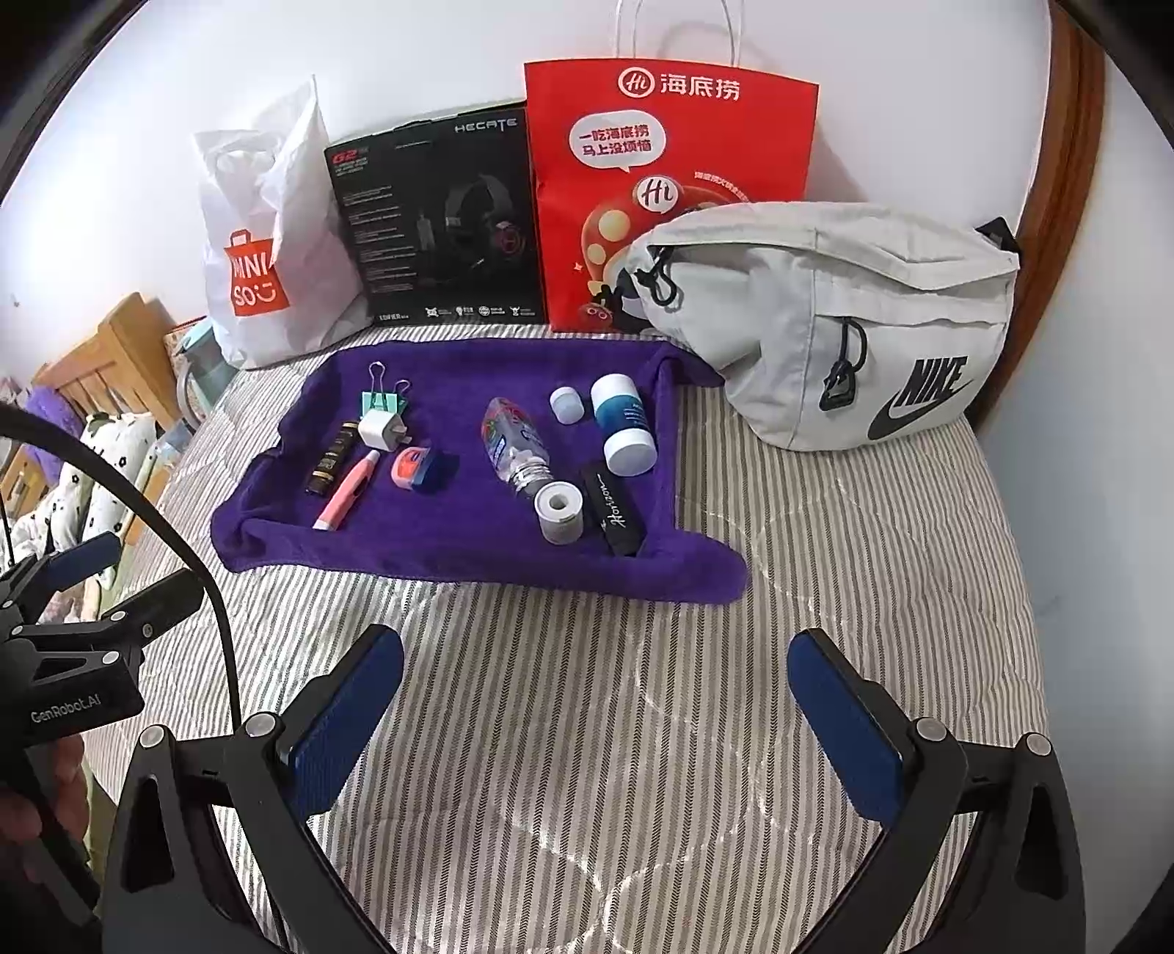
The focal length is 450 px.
(1) Any idea how wide the small white cap at (629, 452) is?
Solution: 3.4 centimeters.
(2) Next: the grey Nike pouch at (845, 323) or the purple towel at (462, 531), which is closer to the camera?
Solution: The grey Nike pouch.
(3) Estimate depth: the small white cap at (629, 452).
Solution: 30.3 centimeters.
